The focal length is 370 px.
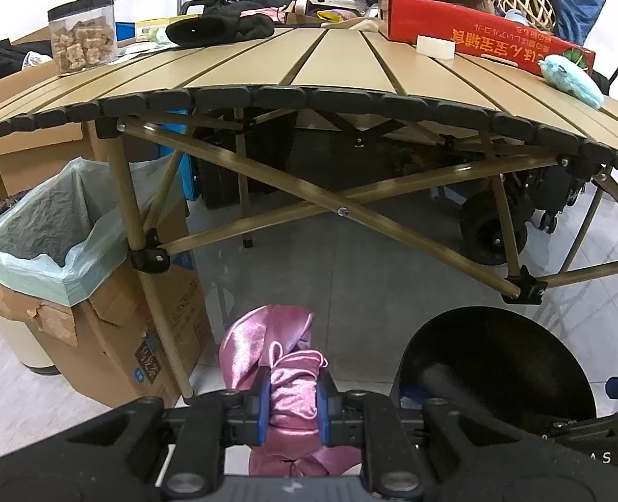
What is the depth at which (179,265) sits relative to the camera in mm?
508

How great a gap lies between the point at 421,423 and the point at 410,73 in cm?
22.3

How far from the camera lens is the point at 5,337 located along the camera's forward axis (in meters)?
0.49

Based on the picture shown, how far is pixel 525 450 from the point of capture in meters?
0.06

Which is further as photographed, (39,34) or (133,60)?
(39,34)

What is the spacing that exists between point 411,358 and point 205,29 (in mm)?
407

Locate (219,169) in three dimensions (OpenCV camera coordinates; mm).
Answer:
(-228, -213, 917)

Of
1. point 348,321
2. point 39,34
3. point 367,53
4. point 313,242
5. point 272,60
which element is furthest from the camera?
point 39,34

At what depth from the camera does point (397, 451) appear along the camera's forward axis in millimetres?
66

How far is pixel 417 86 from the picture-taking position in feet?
0.62

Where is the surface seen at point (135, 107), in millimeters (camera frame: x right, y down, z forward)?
(-97, -84, 180)

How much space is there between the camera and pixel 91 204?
519 mm

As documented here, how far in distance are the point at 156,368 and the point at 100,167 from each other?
0.32 meters

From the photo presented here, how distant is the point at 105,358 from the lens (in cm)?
37.8

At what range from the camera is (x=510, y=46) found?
0.41 meters

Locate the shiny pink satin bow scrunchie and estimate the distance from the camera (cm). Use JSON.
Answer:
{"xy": [292, 394], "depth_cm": 13.6}

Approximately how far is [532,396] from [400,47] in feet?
1.46

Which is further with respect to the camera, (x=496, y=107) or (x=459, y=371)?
(x=459, y=371)
